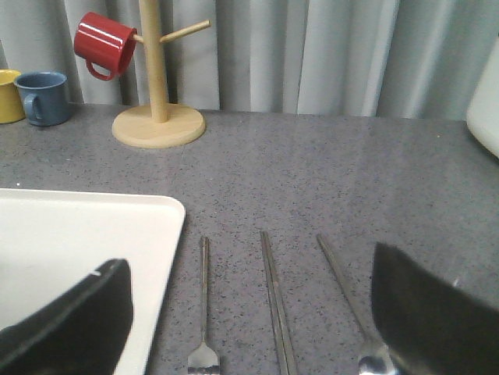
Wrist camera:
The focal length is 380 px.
Input: What move in the plane perpendicular to the gripper's axis makes the tool tip face the spoon at <375, 359> head-on in cm? A rough figure will do. Spell it out.
Output: Right ten centimetres and down seventeen centimetres
Input: I'm trying to aim at the fork at <203, 362> — tell me the sideways and up/down shift. In cm, please. A rough figure will do. Spell it out.
Output: Left four centimetres and down seventeen centimetres
Input: Measure the gap from the fingertips to the tray at <58, 234>. In cm, please. A rough figure will do. Spell it out.
Output: Thirty-six centimetres
Input: How far in front of the end effector tip, along its axis, is the fork at <203, 362> in cm? A rough figure will do. Spell it out.
Output: Thirteen centimetres
Input: How deep is the spoon at <375, 359> relative to the fingertips, in the gripper's pointing direction in cm? A rough figure will do. Spell it out.
Output: Fourteen centimetres
